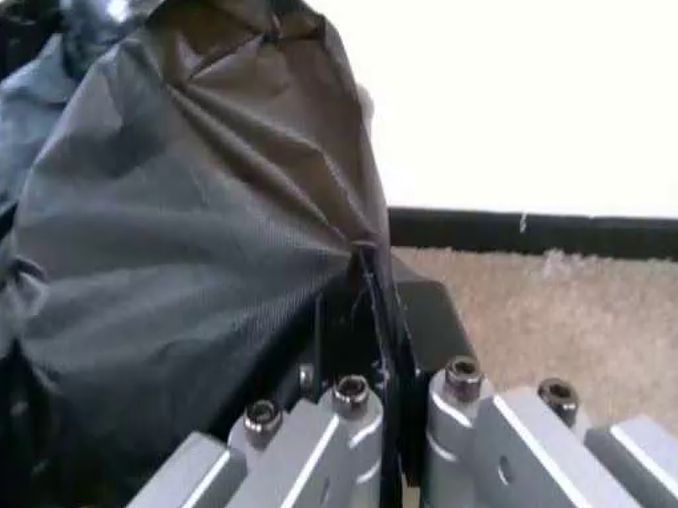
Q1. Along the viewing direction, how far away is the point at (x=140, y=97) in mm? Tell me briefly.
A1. The point at (x=140, y=97) is at a depth of 126 mm.

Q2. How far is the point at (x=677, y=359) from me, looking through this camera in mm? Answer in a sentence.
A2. The point at (x=677, y=359) appears at a camera distance of 487 mm.

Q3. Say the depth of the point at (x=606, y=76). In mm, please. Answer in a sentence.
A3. The estimated depth of the point at (x=606, y=76) from the camera is 391 mm.

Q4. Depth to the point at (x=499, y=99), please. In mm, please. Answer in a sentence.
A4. Seen from the camera, the point at (x=499, y=99) lies at a depth of 426 mm.

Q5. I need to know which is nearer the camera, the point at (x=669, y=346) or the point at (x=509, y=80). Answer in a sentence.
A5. Checking the point at (x=669, y=346) against the point at (x=509, y=80), the one with less depth is the point at (x=509, y=80).

